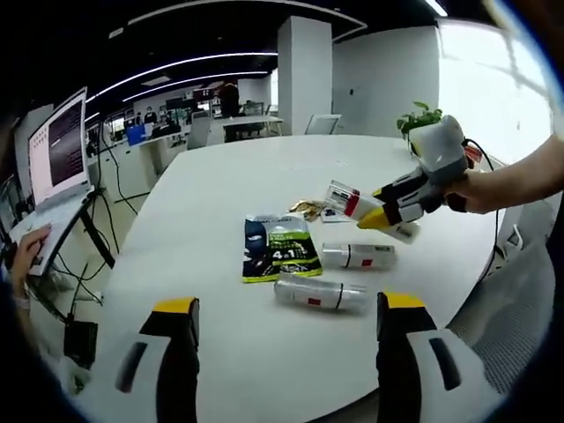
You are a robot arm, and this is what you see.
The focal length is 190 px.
point x=327, y=63 depth (from camera) - 91.7 in
the held bottle at x=350, y=201/the glossy white bench at x=220, y=185 closer to camera - The held bottle
depth at point x=226, y=236 - 13.2 in
the held bottle at x=350, y=201 distance from point x=346, y=316 - 6.3 in
point x=257, y=142 camera depth - 39.4 in
larger camera distance the small gold foil packet at x=307, y=209 or point x=346, y=316 - The small gold foil packet at x=307, y=209
point x=276, y=128 z distance from camera - 111.8 in
